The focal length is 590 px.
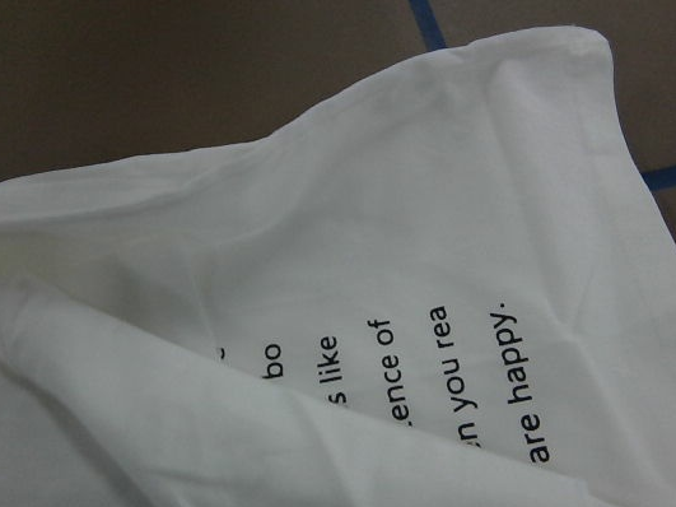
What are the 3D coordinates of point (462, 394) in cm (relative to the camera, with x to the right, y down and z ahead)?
(4.7, 5.3, 22.0)

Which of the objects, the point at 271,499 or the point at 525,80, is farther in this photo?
the point at 525,80

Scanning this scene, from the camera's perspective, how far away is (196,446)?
0.20m

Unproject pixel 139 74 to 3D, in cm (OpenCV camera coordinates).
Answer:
(-10.3, -9.3, 30.7)

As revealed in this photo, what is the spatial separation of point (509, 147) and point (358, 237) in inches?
3.08

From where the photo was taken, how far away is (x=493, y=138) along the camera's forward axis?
25.7 centimetres

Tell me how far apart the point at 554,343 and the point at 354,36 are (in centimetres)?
18.5

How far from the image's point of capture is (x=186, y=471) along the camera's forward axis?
0.20 metres

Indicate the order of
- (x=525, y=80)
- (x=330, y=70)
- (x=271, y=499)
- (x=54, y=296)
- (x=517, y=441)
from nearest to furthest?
(x=271, y=499) → (x=517, y=441) → (x=54, y=296) → (x=525, y=80) → (x=330, y=70)

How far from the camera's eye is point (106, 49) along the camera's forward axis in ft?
1.04

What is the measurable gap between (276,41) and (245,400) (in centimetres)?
19.2

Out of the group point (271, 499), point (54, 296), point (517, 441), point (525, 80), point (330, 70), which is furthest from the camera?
point (330, 70)

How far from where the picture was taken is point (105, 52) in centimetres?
31.5

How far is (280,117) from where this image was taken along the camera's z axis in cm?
29.0

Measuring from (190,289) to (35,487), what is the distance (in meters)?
0.09

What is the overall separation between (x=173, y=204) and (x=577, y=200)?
17.3 cm

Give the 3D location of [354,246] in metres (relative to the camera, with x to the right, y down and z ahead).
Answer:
(0.007, -0.003, 0.252)

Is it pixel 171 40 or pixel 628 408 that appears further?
pixel 171 40

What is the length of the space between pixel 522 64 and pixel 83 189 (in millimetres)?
204

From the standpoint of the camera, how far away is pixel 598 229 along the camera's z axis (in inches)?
9.76

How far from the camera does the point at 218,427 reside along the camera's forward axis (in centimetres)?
20.1

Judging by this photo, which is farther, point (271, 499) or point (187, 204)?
point (187, 204)

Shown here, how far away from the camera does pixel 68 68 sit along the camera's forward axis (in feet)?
1.03
